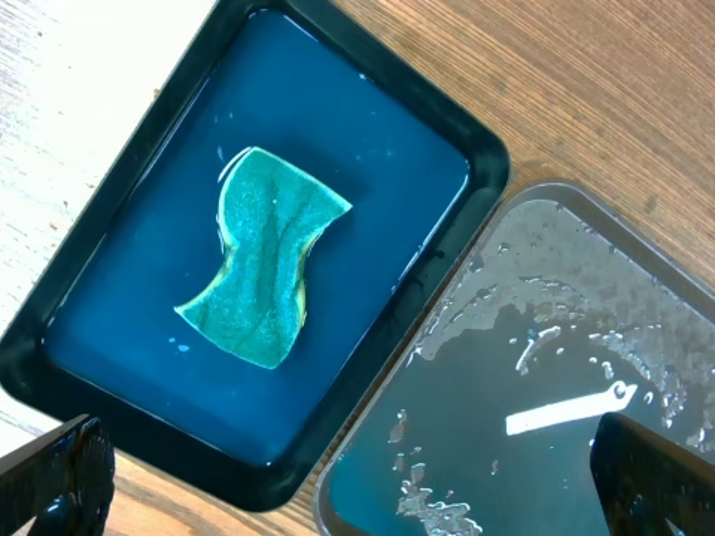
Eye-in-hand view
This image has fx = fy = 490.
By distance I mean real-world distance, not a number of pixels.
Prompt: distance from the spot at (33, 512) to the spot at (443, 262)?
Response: Around 0.261 meters

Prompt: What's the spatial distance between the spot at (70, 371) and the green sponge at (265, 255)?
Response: Around 0.143 meters

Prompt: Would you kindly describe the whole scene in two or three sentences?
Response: Two dark-rimmed trays lie at an angle on a wooden surface, part of which is pale and worn. The left one looks deep blue inside and holds a green sponge, while the right one is greyer, with wet patches and a bright reflection. Dark gripper fingers are visible at the lower left and lower right.

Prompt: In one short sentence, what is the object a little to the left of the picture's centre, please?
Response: It is a green sponge with yellowish edges, curved in at the sides.

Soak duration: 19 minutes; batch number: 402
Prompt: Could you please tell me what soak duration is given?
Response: 19 minutes

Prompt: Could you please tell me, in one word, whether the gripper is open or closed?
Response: Open

